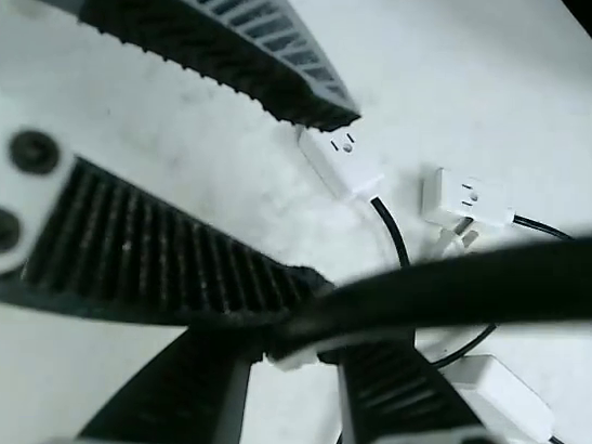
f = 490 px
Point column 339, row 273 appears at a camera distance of 26cm.
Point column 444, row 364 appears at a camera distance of 25cm.
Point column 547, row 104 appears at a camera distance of 37cm.
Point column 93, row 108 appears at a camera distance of 27cm.
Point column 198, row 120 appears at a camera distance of 28cm.
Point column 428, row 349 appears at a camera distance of 26cm.
